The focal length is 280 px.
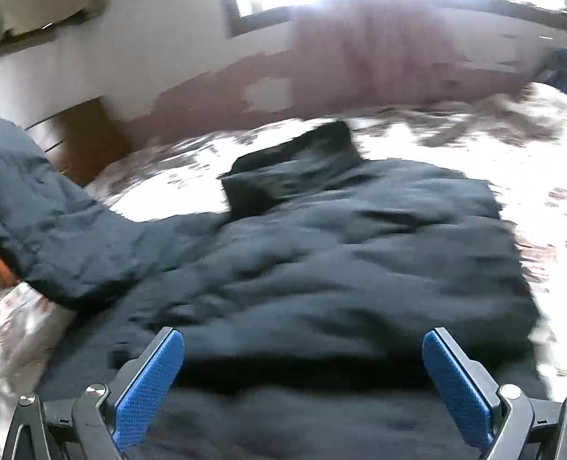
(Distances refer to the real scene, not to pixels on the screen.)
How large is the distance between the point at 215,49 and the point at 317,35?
499mm

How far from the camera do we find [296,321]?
0.202m

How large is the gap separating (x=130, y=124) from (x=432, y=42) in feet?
5.384

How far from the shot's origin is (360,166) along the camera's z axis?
399mm

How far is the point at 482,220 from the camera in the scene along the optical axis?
218 mm

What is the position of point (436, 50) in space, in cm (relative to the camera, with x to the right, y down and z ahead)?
(58.7, -72.6, 83.9)

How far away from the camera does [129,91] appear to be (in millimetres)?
1347

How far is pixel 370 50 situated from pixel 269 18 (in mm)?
473

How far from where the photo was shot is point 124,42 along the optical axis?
3.841 ft

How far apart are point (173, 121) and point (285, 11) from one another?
82.3cm

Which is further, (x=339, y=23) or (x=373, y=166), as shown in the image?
(x=339, y=23)

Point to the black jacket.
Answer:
[321,270]

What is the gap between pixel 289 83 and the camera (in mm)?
1152

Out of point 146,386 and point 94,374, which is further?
point 94,374

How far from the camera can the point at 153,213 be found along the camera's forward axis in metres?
0.568

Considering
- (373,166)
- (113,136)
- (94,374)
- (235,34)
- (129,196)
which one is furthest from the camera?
(113,136)

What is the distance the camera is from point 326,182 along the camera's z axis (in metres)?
0.405

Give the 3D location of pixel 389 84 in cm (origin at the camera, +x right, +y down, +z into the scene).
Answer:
(41.5, -59.4, 98.1)
